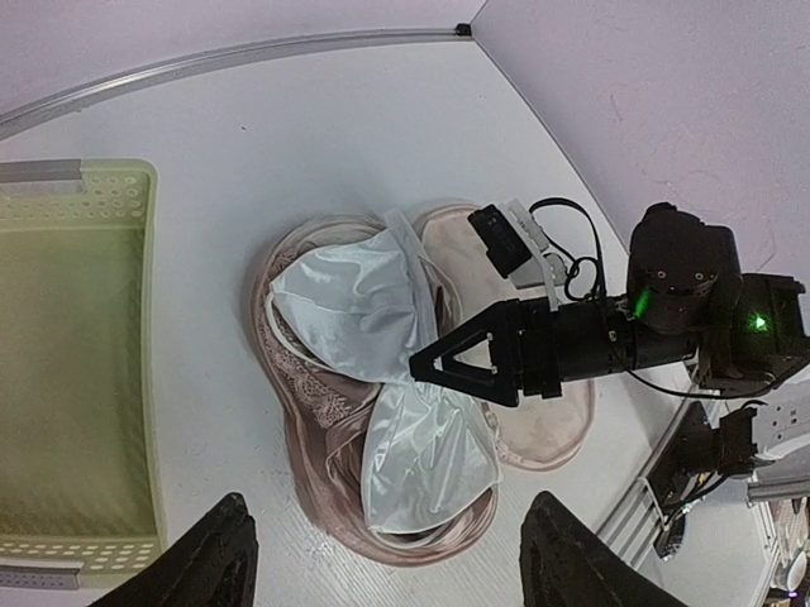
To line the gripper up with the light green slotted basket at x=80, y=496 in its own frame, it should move 24 cm to the left and 16 cm down.
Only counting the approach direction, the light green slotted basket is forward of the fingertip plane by 10 cm.
